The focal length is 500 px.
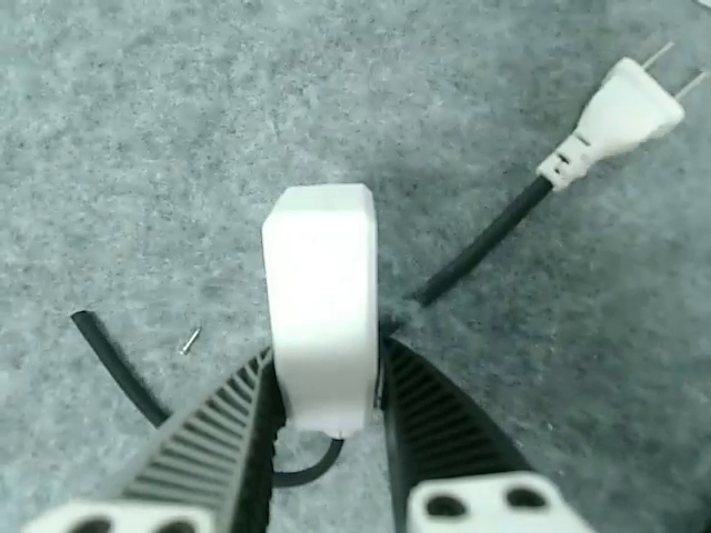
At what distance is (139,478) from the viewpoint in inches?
3.13

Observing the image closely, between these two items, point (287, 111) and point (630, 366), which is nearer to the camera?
point (630, 366)

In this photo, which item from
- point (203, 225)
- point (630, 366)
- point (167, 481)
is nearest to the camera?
point (167, 481)

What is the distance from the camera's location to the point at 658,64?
0.152 metres

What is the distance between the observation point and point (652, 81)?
0.138m

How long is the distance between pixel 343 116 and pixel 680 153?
0.335ft

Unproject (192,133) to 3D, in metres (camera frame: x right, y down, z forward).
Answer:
(-0.054, -0.045, 0.169)

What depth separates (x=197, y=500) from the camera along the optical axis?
76mm

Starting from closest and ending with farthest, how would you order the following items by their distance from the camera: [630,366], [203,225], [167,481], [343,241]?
[167,481] < [343,241] < [630,366] < [203,225]

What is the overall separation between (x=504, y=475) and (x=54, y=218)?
0.541ft

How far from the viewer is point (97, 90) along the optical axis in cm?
17.6

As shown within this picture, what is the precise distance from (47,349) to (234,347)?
0.065m

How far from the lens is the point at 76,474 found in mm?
163

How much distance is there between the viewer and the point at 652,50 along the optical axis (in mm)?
153

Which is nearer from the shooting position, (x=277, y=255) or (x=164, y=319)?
(x=277, y=255)

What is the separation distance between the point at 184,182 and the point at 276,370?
0.280ft

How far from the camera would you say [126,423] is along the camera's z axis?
0.534 ft

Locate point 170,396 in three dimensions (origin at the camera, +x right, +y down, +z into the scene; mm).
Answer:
(-59, 42, 162)

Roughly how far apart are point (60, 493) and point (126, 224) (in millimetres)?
90

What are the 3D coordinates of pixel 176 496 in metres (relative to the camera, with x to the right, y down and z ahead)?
(-0.027, 0.035, 0.077)

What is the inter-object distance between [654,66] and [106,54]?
0.591ft

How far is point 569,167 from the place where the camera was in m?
0.142
